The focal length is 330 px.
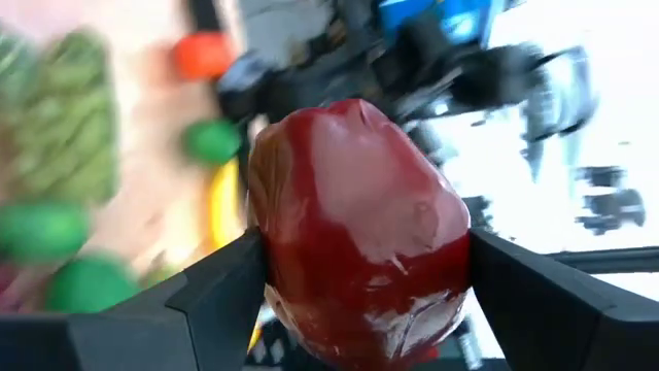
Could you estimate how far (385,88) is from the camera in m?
0.335

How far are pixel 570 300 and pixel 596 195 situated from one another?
4.086 m

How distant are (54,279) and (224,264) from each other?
10.89 inches

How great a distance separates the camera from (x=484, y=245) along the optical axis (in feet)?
0.301

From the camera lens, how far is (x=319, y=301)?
8.4cm

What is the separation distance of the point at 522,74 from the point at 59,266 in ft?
1.487

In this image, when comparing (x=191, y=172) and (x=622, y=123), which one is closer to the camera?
(x=191, y=172)

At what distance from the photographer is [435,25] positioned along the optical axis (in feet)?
0.963

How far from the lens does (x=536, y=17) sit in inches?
130.03

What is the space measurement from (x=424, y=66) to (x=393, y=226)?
259 millimetres

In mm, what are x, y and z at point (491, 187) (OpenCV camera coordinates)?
(2190, -22, 4558)

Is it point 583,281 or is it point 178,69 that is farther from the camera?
point 178,69

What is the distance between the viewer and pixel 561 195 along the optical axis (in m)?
3.708

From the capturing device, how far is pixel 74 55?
273mm

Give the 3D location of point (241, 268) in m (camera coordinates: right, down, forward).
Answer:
(-0.023, 0.020, 0.083)

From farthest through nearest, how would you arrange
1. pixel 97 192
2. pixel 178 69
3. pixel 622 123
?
pixel 622 123, pixel 178 69, pixel 97 192

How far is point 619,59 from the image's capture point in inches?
118.51

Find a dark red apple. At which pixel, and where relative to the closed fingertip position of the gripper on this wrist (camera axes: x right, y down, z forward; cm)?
[355,227], offset (-0.4, -0.9, -2.6)
